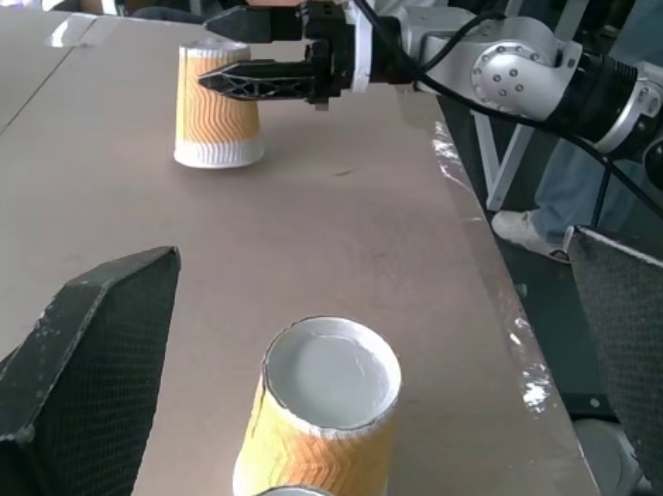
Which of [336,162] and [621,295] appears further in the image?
[336,162]

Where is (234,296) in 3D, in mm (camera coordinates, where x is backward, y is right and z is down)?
(-333, -57, 29)

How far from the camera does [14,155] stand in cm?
41.0

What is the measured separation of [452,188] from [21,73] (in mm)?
401

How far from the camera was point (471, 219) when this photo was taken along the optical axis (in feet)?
1.378

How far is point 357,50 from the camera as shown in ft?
1.160

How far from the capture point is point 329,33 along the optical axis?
354 mm

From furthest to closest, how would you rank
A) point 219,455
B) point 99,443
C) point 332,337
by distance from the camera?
point 219,455 → point 332,337 → point 99,443

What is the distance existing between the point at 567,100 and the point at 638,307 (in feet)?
1.041

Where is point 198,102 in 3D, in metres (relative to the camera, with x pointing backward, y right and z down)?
(-0.384, -0.092, -0.102)

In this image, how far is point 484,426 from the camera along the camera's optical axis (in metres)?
0.291

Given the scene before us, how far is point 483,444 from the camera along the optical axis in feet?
0.928

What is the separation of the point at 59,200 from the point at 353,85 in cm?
21.5

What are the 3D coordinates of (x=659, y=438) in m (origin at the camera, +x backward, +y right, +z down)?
(-0.076, 0.044, 0.026)

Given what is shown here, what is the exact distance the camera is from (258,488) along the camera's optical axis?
216 mm

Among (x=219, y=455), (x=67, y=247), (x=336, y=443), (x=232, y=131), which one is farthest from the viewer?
(x=232, y=131)

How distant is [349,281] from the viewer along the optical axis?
1.171 feet

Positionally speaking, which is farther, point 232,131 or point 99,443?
point 232,131

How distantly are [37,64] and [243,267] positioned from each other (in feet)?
1.105

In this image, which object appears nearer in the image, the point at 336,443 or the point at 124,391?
the point at 124,391

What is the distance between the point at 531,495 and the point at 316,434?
0.454ft

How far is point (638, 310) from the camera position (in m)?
0.080

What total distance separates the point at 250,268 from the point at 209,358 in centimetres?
7.4
